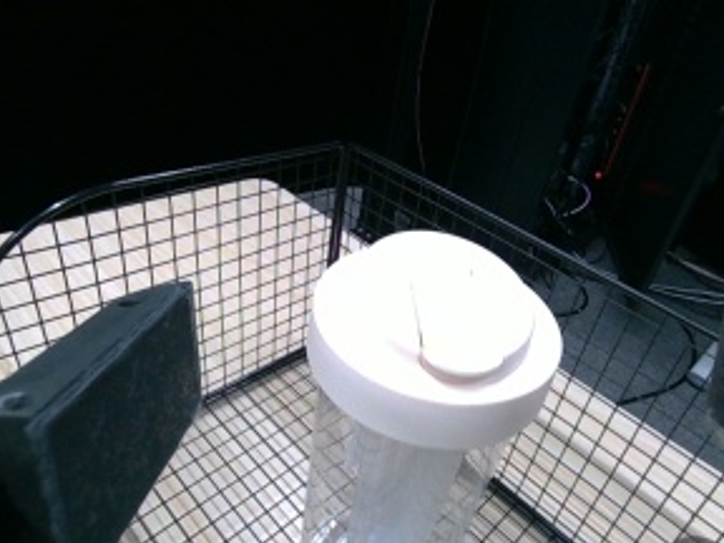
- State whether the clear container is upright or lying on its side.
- Upright
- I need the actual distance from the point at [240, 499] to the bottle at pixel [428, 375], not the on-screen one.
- 0.20 m
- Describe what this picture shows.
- A clear container with a white lid stands in a black wire basket on a light wood-grain surface, with a dark gripper finger at the left and cables in the dark background.
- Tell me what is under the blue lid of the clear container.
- The lid on the clear container is white, not blue.
